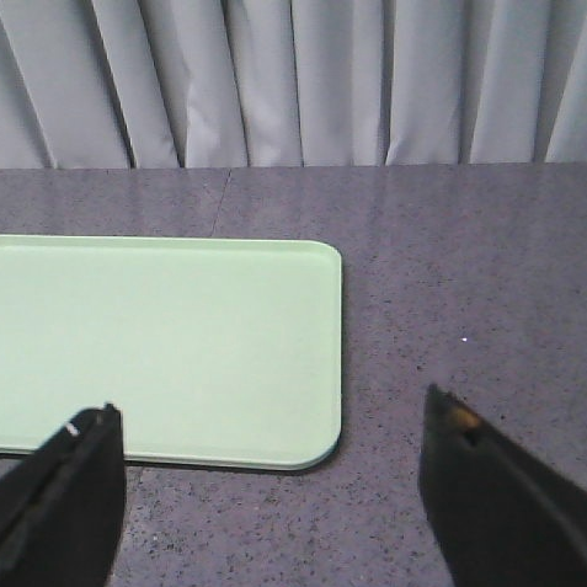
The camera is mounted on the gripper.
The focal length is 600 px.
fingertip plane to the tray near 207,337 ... 34.3 cm
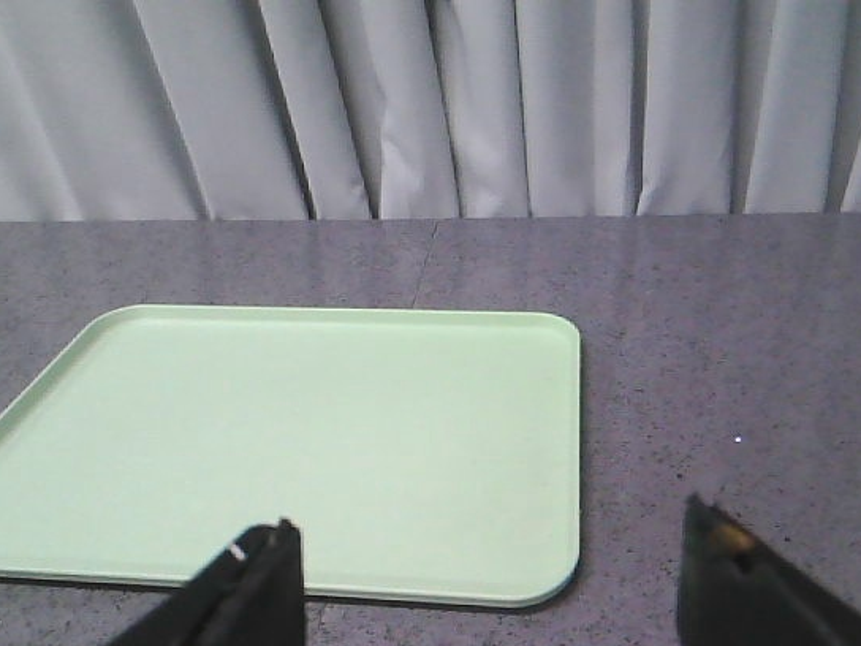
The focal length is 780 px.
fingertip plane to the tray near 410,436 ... 34.3 cm
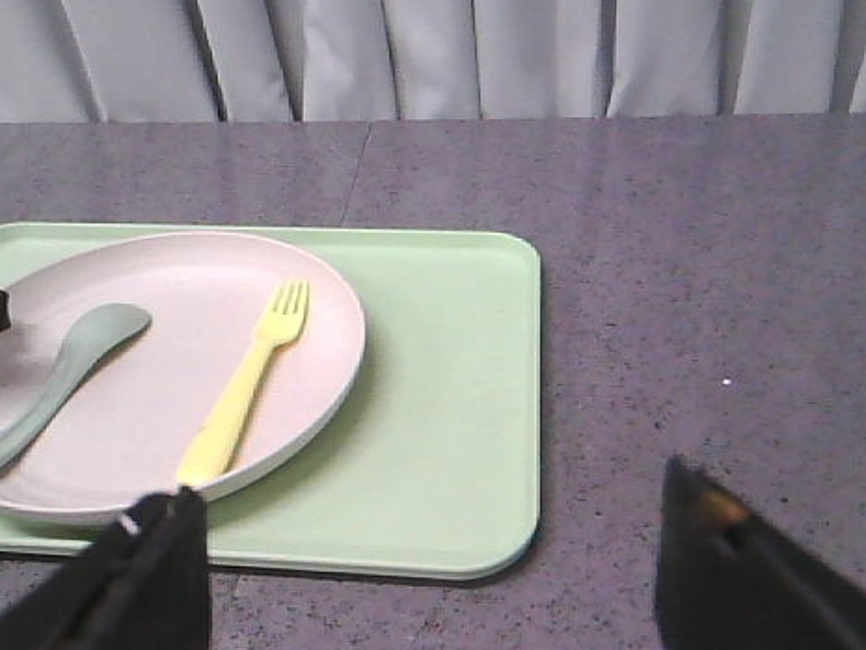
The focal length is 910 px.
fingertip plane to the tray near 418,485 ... 26.8 cm
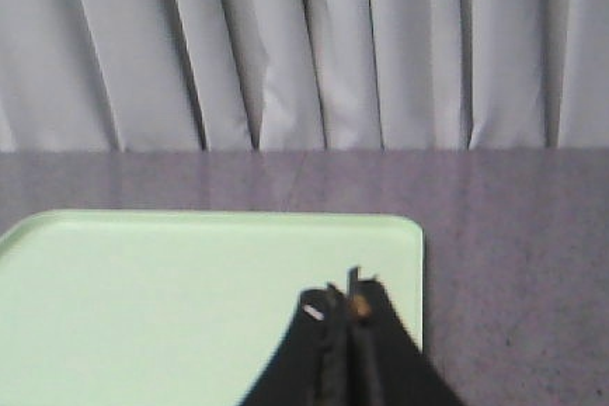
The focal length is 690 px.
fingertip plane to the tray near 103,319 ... 34.1 cm
